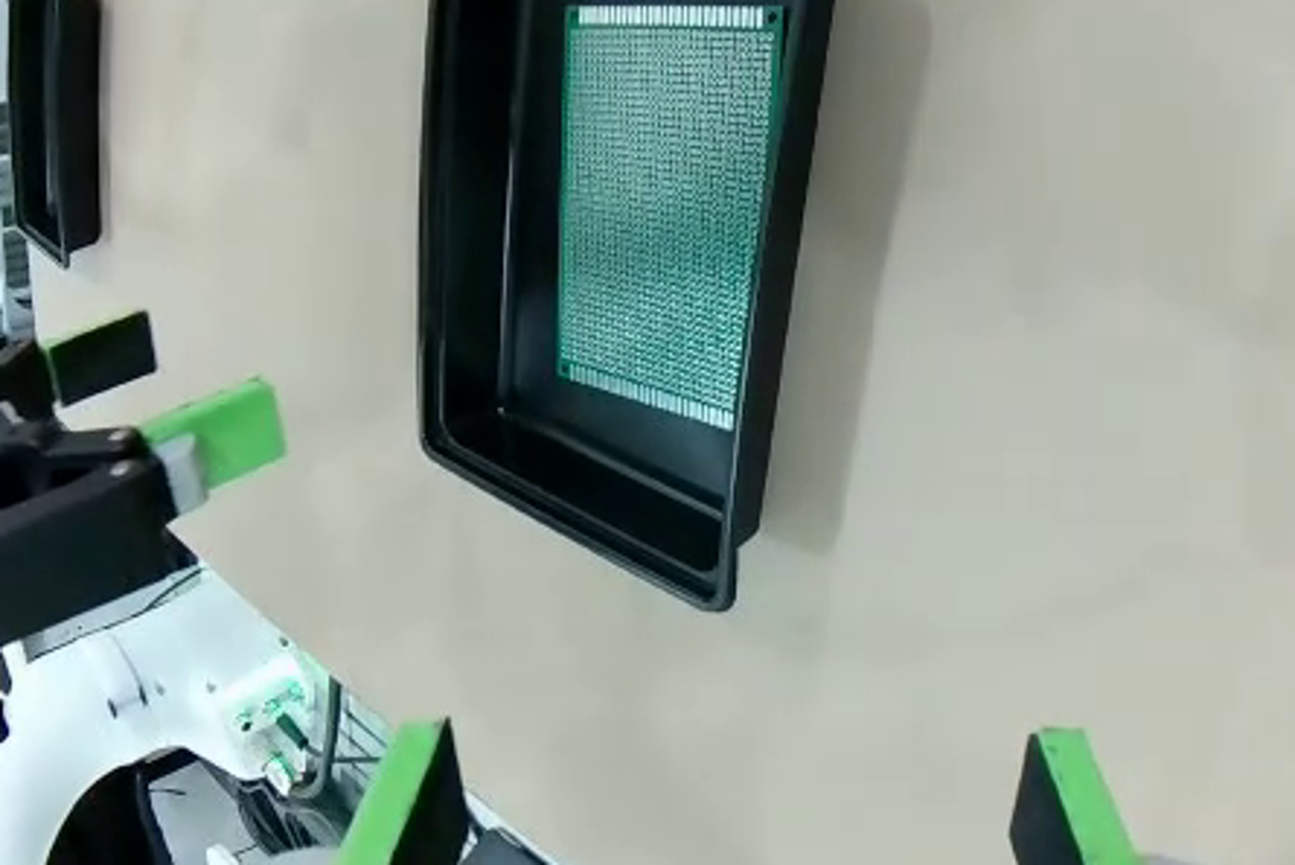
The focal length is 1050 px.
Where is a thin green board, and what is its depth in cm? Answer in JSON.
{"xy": [670, 83], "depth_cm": 28.1}
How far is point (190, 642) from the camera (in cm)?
77.5
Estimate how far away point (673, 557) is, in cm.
29.6
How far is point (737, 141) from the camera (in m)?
0.272
